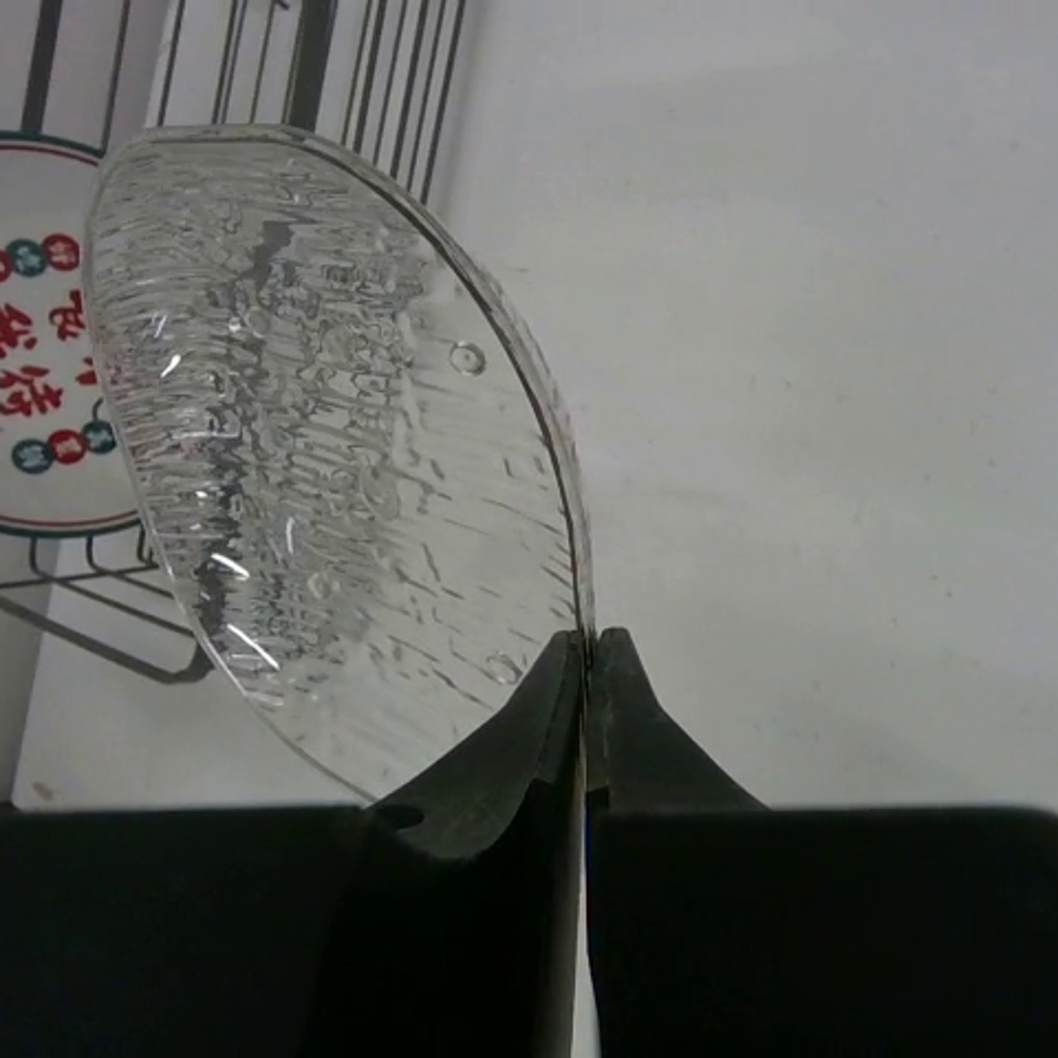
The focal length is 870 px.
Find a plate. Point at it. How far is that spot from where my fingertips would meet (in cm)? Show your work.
Where the fingertips would meet: pixel (595, 648), depth ~ 14.9 cm
Plate: pixel (16, 452), depth ~ 44.1 cm
Forward = object depth - fingertip depth = 44.1 - 14.9 = 29.2 cm
Right of the fingertips ~ -30.6 cm
Down from the fingertips ~ -6.1 cm
Total distance = sqrt(forward**2 + right**2 + down**2) = sqrt(29.2**2 + (-30.6)**2 + (-6.1)**2) = 42.7 cm
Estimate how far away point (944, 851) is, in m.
0.032
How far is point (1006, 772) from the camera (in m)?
0.280
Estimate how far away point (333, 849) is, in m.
0.033
